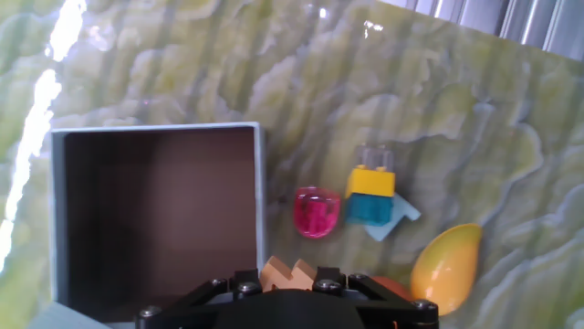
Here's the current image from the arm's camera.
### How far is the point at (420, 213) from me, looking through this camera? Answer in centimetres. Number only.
36.1

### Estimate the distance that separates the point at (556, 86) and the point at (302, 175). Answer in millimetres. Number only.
232

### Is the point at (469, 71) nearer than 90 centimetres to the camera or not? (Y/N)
Y

